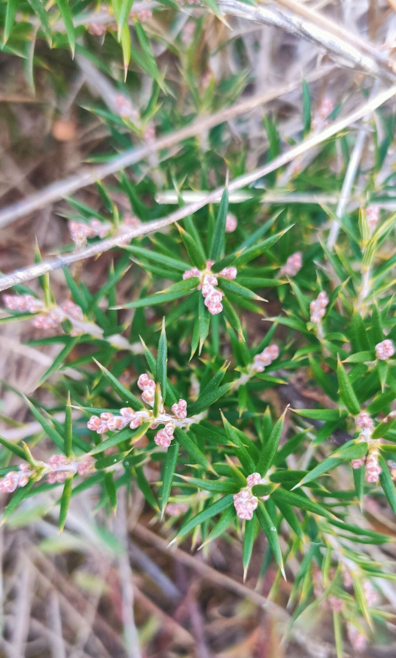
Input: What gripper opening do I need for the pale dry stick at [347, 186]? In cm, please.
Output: 0.3 centimeters.
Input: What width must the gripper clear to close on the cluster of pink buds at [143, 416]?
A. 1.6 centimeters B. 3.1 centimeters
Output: A. 1.6 centimeters
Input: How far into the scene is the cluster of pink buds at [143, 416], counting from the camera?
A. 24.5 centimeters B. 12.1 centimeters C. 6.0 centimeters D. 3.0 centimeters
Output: B. 12.1 centimeters
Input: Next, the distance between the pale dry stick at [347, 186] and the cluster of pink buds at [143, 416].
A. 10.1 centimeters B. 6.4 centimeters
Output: A. 10.1 centimeters
